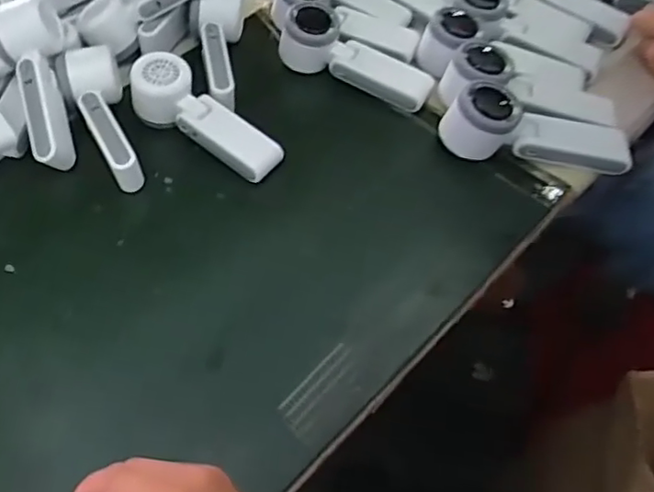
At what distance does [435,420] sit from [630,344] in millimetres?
318

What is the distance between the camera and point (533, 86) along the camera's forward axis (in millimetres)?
605

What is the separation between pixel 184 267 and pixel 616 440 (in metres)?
0.450

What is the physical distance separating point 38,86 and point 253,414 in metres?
0.348

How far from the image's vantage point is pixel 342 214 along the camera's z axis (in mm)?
529

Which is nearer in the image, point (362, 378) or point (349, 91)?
point (362, 378)

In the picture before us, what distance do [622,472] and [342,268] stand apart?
1.099 feet

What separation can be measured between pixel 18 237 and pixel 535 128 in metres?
0.479

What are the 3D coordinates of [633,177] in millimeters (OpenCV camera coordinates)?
(336, -78, 711)

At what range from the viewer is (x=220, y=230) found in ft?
1.688

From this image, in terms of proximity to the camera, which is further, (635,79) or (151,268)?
(635,79)

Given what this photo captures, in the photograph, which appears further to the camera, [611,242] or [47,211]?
[611,242]

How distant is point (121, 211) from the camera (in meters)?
0.516

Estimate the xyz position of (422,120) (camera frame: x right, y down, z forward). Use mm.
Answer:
(96, -131, 631)

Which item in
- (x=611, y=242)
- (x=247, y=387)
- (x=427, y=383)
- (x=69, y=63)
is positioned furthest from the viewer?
(x=427, y=383)

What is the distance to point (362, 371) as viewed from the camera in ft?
1.484

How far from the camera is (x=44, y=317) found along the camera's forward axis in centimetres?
44.8

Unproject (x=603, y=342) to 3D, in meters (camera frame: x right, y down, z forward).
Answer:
(0.409, 0.144, 0.966)

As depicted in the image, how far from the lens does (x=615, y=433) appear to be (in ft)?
2.075

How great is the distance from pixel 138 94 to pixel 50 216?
0.468ft

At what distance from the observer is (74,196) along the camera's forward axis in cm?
52.0

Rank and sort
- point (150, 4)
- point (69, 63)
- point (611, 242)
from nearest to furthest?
point (69, 63)
point (150, 4)
point (611, 242)

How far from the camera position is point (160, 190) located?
53.5 centimetres
